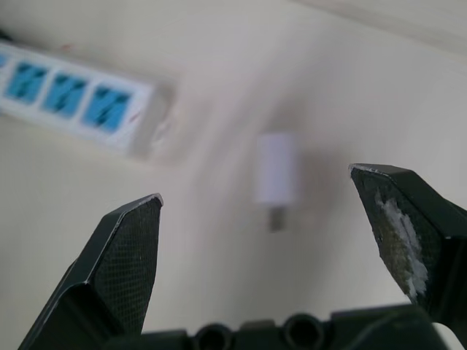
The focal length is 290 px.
Is the blue switch near (104, 114) small enough across to fit a 1 centimeter opening? Answer yes or no.
Answer:
No
